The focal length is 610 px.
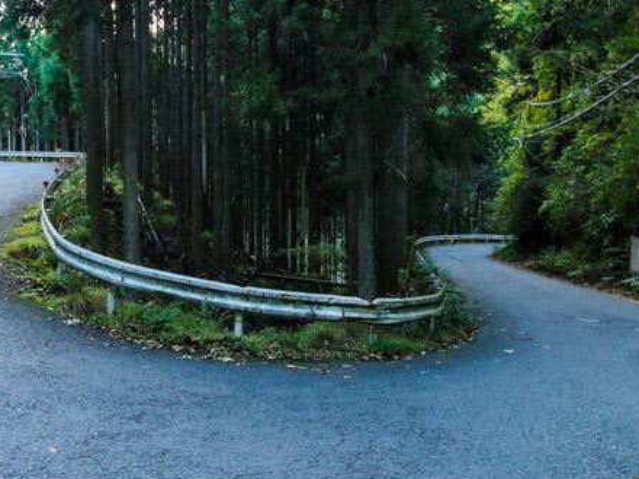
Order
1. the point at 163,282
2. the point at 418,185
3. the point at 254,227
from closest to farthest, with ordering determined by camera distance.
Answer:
the point at 163,282, the point at 418,185, the point at 254,227

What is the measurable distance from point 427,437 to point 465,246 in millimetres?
36855

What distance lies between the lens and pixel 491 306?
13.5 meters

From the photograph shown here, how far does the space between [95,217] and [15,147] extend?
58.1 metres

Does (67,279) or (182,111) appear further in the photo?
(182,111)

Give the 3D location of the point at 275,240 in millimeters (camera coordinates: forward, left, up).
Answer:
(14492, 1088, -4)

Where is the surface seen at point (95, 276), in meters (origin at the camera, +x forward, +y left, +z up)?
(8.44, 3.20, -0.53)

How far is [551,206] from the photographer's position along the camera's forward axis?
22318 millimetres

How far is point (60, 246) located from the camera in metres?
9.54

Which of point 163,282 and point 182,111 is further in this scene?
point 182,111

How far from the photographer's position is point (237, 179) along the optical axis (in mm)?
14310

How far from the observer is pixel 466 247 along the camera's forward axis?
3933cm

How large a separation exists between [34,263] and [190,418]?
648 centimetres

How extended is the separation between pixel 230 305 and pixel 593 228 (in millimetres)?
15709

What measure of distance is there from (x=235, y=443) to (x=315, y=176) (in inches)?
424

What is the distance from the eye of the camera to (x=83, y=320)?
25.6 ft

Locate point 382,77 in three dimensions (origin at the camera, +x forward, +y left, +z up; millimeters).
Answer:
(8352, -838, 2215)

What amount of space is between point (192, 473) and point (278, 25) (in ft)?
25.3

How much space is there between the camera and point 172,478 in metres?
3.75

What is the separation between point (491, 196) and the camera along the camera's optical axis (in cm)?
5229

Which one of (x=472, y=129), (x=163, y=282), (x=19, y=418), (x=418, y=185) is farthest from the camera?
(x=418, y=185)

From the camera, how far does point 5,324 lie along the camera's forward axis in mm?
7100
